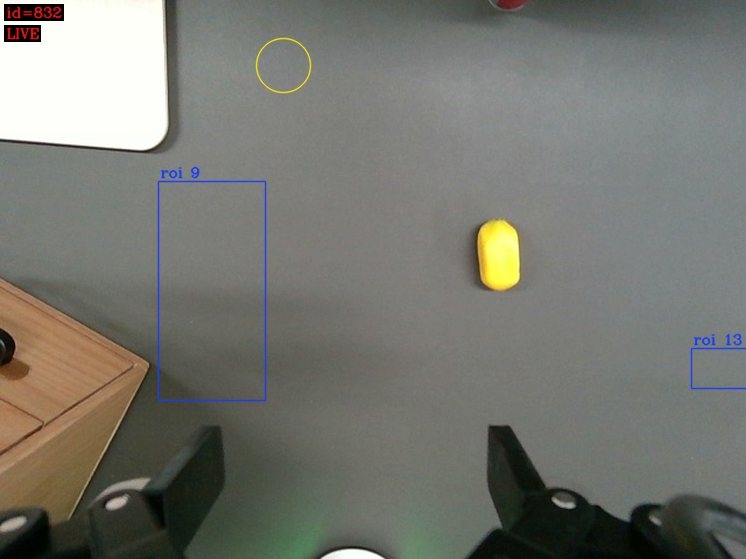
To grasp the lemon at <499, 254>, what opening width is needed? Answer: 4.8 centimeters
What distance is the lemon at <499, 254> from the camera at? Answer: 50.6 centimeters
